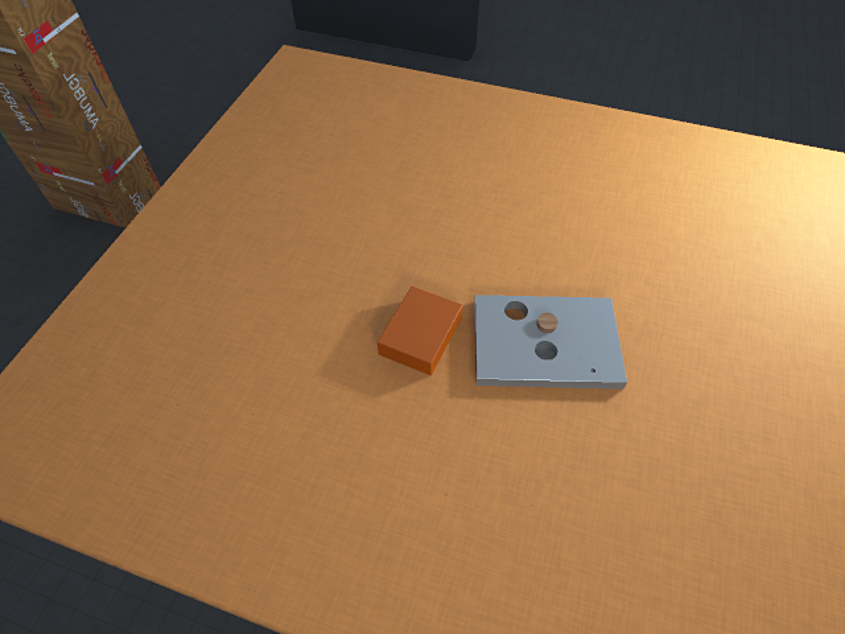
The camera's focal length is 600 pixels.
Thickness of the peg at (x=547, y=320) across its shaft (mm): 22
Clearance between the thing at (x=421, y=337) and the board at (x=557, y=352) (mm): 14
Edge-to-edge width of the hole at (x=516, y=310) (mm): 26
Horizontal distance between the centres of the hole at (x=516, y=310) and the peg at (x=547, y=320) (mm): 37
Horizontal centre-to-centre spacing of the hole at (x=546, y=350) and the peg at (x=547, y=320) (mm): 33
